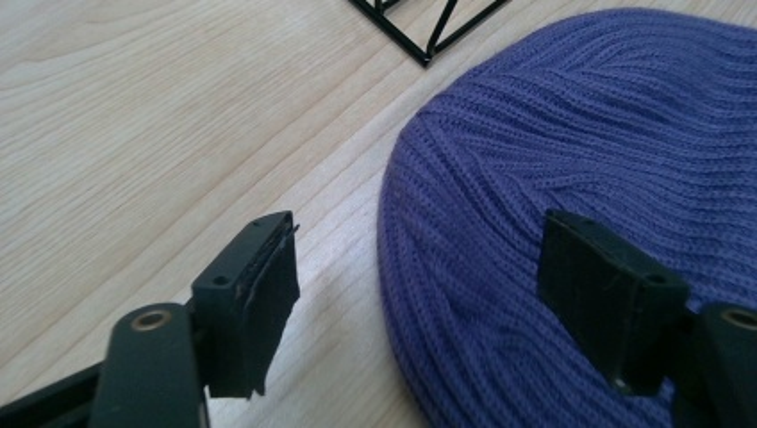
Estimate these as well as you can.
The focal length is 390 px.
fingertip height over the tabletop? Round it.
~3 centimetres.
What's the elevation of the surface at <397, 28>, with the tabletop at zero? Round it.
~0 centimetres.
